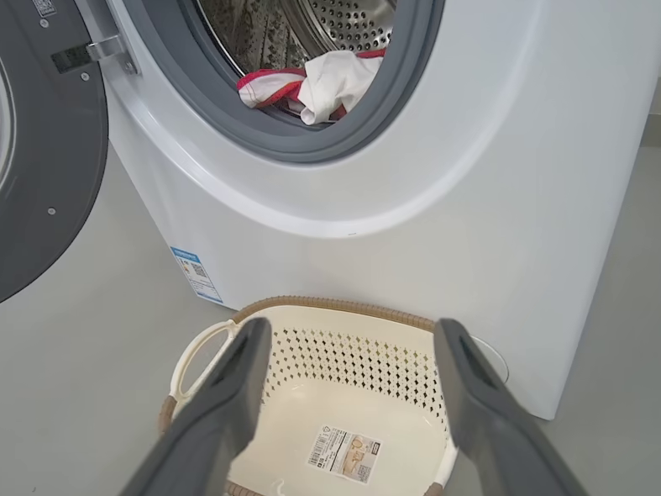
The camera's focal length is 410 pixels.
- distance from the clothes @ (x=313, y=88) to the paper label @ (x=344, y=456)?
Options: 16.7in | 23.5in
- 16.7in
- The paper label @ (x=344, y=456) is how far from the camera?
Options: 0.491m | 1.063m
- 0.491m
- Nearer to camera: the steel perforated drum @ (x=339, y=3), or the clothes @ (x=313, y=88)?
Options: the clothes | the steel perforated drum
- the clothes
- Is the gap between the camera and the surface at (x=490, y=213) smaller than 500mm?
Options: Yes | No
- Yes
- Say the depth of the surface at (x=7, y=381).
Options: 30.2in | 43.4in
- 30.2in
